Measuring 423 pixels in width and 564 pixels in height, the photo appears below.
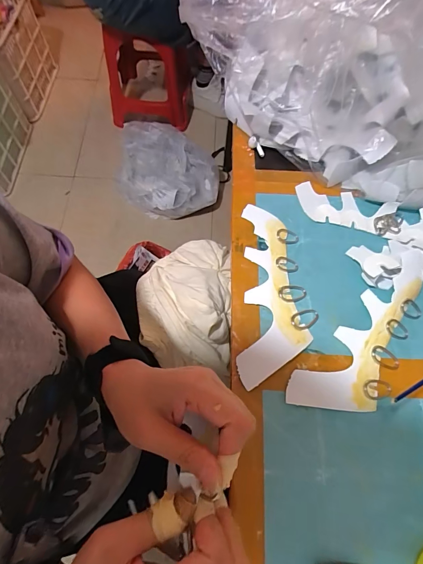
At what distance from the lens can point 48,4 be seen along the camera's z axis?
1.46 metres

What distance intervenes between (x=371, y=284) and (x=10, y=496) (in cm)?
40.6

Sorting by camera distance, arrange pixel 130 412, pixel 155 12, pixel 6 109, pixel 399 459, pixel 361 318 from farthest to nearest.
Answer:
pixel 6 109
pixel 155 12
pixel 361 318
pixel 399 459
pixel 130 412

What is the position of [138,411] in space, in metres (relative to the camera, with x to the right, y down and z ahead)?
(-0.051, 0.091, 0.219)

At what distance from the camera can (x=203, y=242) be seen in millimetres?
565

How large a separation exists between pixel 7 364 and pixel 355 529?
0.34m

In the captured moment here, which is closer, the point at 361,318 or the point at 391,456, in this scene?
the point at 391,456

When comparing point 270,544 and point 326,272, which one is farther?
point 326,272

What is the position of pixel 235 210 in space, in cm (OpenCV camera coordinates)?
(3.3, -9.6, 42.3)

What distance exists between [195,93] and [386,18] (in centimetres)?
133.2

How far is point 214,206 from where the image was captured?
1296 mm

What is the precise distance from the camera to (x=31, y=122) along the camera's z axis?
1.34 metres

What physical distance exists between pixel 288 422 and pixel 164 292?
10.34 inches

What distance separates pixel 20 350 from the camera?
247mm

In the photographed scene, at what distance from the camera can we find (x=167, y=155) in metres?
1.18

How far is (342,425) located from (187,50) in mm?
1557

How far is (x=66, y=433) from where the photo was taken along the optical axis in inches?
11.67

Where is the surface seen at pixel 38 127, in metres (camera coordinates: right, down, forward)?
(-0.759, -0.677, 1.365)

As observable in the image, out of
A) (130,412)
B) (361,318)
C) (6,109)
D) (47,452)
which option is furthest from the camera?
(6,109)

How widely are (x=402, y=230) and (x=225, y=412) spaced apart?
0.36m

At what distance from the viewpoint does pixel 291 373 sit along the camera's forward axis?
34.3 cm

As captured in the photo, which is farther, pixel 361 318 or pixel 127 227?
pixel 127 227

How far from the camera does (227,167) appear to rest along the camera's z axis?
4.513 feet
